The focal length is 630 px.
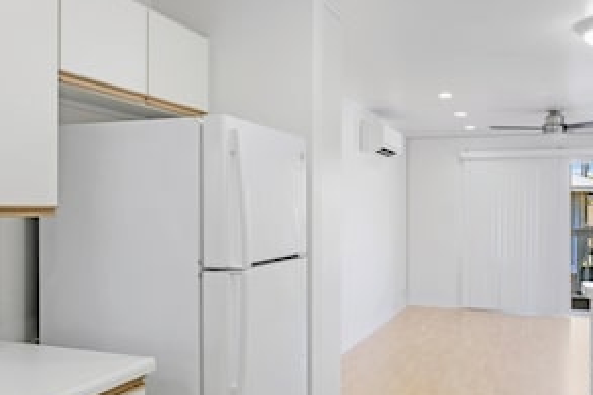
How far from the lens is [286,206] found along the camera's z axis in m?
2.41

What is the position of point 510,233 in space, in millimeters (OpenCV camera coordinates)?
(2842, 492, 8338)

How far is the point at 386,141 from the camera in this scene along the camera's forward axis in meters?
6.61

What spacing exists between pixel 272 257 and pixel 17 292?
0.94m

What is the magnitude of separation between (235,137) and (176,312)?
0.59 metres

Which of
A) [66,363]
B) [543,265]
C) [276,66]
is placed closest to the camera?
[66,363]

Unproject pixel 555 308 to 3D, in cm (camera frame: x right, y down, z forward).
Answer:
(337, 146, 807)

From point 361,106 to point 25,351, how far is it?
500cm

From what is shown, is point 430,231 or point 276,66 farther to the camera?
point 430,231

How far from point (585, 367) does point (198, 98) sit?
14.4 ft

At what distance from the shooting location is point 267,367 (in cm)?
223

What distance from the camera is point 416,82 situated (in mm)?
5425

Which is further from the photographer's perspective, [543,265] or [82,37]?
[543,265]

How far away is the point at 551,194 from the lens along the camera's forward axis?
8.21m

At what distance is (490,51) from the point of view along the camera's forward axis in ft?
14.6

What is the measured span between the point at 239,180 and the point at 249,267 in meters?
0.29

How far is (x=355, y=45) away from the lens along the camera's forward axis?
432 centimetres

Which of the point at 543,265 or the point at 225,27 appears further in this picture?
the point at 543,265

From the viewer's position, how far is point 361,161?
22.1ft

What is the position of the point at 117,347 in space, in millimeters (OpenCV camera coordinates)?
(-596, 503, 2077)

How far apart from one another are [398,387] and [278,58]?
9.88ft

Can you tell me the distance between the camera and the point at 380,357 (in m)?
5.86

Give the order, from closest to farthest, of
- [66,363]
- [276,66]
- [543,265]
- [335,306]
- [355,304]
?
[66,363], [276,66], [335,306], [355,304], [543,265]
